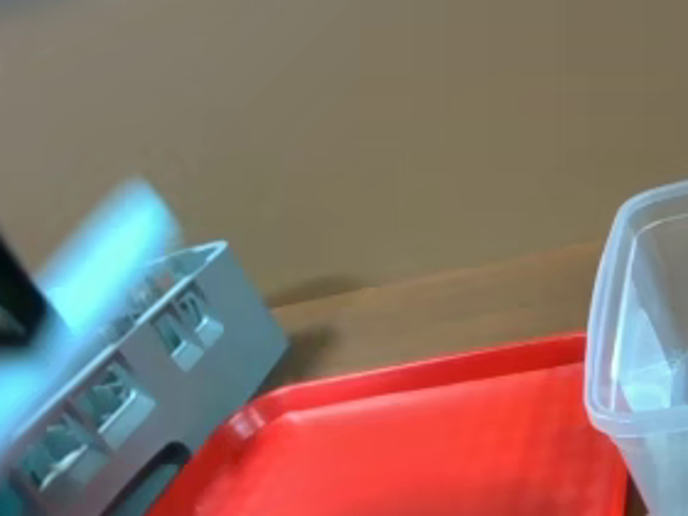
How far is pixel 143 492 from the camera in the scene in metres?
0.52

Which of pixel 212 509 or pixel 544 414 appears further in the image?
pixel 212 509

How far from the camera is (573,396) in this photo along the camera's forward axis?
42.8 cm

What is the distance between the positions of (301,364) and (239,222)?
0.572 feet

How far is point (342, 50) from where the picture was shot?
0.63m

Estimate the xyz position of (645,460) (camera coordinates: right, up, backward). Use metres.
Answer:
(0.100, -0.068, -0.250)

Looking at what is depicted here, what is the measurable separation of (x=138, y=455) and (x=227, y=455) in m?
0.06

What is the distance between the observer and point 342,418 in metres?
0.53

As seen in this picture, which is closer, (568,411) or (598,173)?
(568,411)

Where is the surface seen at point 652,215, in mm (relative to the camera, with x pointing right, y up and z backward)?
(150, 21, -368)

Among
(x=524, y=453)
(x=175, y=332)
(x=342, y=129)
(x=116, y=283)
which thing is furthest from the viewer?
(x=342, y=129)

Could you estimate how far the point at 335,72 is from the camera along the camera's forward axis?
0.64 metres

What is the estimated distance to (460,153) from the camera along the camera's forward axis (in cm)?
62.9

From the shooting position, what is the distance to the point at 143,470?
523 millimetres

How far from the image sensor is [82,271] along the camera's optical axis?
29.7 centimetres

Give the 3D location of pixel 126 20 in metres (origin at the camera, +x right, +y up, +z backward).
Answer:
(-0.171, 0.194, -0.706)

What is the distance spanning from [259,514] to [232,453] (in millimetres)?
86

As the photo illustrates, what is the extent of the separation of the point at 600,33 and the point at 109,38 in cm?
41.2

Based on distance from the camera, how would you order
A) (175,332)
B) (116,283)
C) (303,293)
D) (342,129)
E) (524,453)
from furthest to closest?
(303,293)
(342,129)
(175,332)
(524,453)
(116,283)

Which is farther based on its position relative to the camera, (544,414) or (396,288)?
(396,288)

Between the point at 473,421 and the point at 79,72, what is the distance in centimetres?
49.1

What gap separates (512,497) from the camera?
1.243 ft

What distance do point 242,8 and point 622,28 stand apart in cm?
29.7
